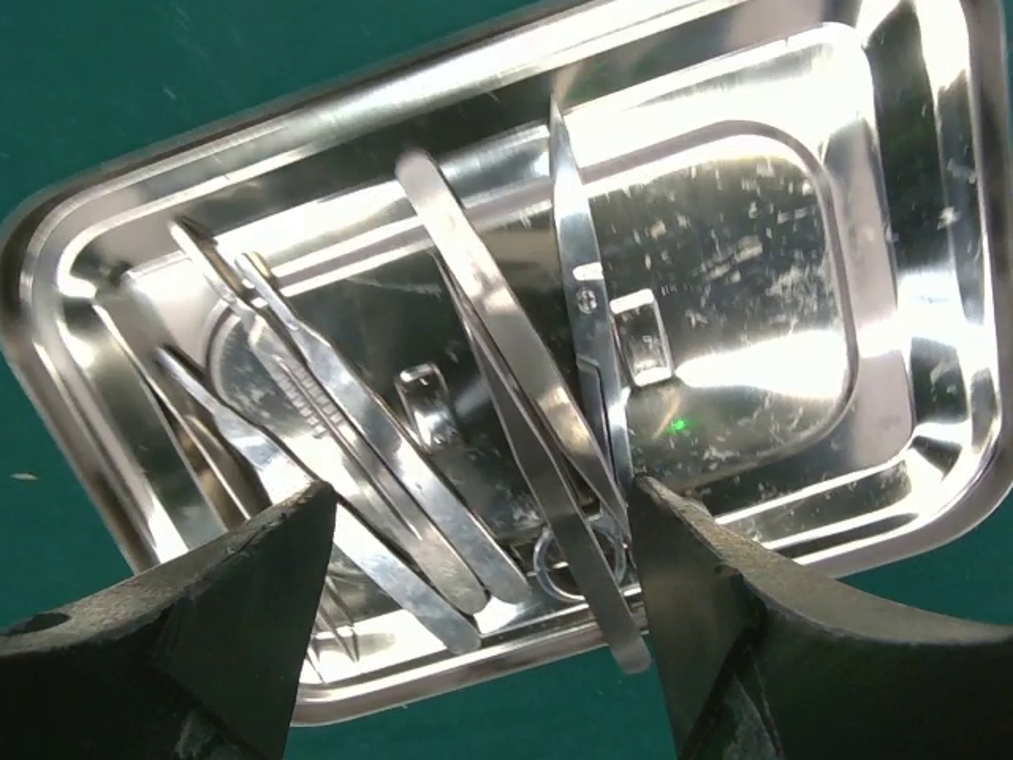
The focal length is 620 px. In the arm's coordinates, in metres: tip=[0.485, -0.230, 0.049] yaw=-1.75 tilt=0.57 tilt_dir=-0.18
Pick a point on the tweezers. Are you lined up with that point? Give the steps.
Tweezers: at (491, 380)
Where the gripper would land: (486, 448)
Gap right in the image ≈ 0.001 m
Gap up in the image ≈ 0.021 m
Image right, in the arm's axes = (cos(yaw), sin(yaw)) = (cos(-1.75), sin(-1.75)) = (-0.178, -0.984)
Image up, in the arm's axes = (-sin(yaw), cos(yaw)) = (0.984, -0.178)
Move = gap right × image right + gap up × image up = 0.001 × (-0.178, -0.984) + 0.021 × (0.984, -0.178) = (0.020, -0.005) m
New position = tip + move = (0.485, -0.230) + (0.020, -0.005) = (0.505, -0.235) m
Length of the move = √(0.020² + (-0.005)²) = 0.021 m
Lined up (within 0.02 m)? 0.021 ≥ 0.02, so no
